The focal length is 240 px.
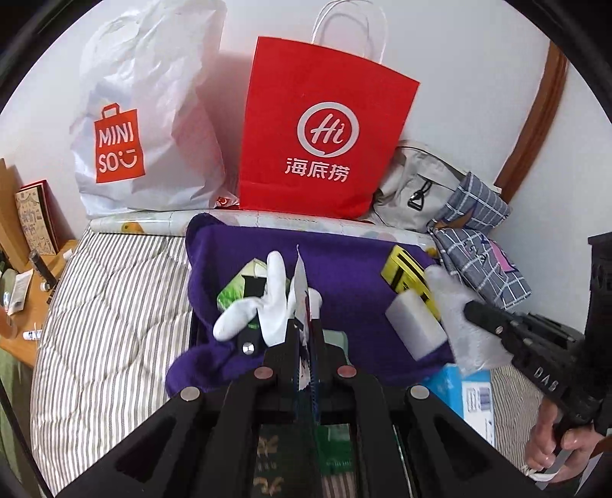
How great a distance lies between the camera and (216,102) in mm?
287

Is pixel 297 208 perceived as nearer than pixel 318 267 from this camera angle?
No

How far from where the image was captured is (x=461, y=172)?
1.138 feet

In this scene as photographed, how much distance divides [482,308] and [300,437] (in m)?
0.172

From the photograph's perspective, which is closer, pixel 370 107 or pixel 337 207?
pixel 370 107

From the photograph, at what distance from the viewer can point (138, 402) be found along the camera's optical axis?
16.6cm

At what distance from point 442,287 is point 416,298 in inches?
3.39

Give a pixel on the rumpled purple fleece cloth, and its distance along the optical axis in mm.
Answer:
(337,264), 334 mm

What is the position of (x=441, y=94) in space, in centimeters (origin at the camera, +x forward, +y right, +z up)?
(32.9, 29.4, 36.3)

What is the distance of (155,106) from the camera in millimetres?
177

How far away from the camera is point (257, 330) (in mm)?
226

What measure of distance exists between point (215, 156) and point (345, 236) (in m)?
0.228

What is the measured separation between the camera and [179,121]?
203 mm

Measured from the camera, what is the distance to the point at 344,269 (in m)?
0.333

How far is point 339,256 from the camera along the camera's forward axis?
1.105ft

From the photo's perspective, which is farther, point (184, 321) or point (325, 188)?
point (325, 188)

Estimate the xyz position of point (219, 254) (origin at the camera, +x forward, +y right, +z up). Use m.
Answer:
(0.282, -0.103, 0.014)

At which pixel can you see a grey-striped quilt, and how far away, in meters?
(111,326), 0.204 meters

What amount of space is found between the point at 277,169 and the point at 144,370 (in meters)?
0.317

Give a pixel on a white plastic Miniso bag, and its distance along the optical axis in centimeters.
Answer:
(149, 126), 18.9 centimeters

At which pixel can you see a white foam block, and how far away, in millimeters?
[415,328], 253 millimeters
